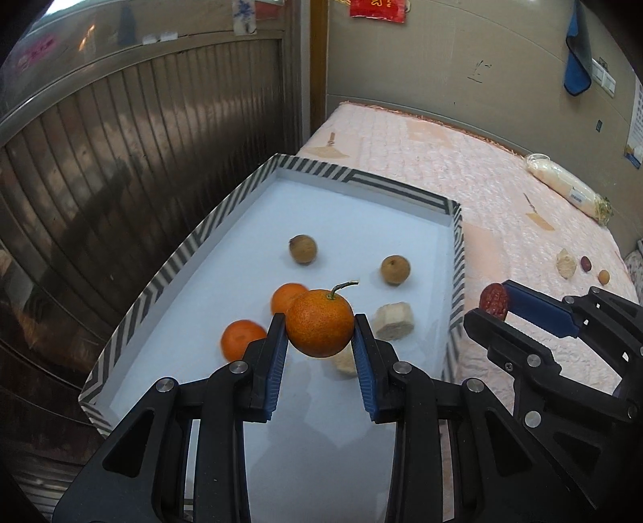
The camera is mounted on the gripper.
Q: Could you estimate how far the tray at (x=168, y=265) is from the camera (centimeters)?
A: About 17.4 cm.
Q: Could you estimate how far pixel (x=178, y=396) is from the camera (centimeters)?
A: About 6.3 cm.
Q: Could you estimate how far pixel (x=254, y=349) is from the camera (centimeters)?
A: About 9.2 cm.
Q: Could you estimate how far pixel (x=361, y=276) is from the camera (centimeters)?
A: About 21.2 cm.
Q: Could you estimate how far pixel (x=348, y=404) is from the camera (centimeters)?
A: About 14.6 cm.
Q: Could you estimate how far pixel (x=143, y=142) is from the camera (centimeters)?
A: About 21.7 cm.
